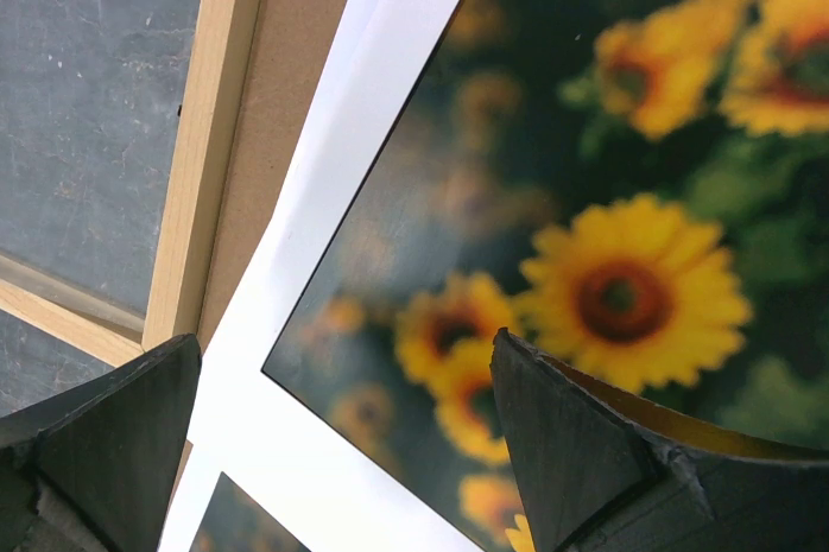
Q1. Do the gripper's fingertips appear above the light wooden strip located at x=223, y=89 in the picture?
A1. no

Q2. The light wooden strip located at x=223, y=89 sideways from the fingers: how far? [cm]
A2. left: 4.4 centimetres

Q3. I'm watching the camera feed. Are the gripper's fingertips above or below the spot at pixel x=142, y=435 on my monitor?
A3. above

